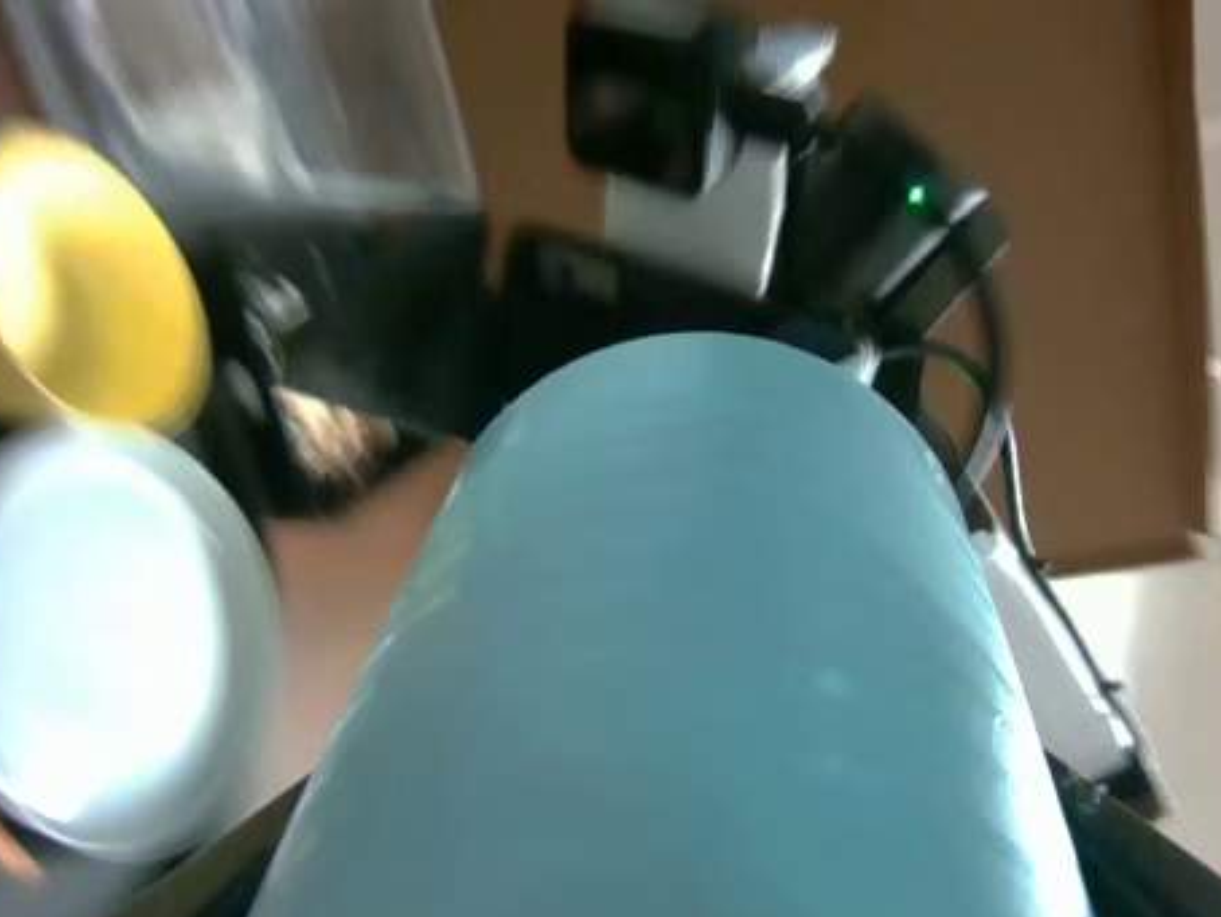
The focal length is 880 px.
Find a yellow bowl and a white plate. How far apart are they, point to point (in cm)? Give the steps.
Yellow bowl: pixel (36, 286), depth ≈ 38.2 cm
White plate: pixel (95, 576), depth ≈ 38.9 cm
Offset across the image ≈ 13.1 cm
Depth offset = 38.9 − 38.2 = 0.7 cm
Total distance = √(offset across the image² + depth offset²) = √(13.1² + 0.7²) = 13.1 cm
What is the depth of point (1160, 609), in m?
2.707
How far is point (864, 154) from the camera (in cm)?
26.9
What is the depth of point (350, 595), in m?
0.612
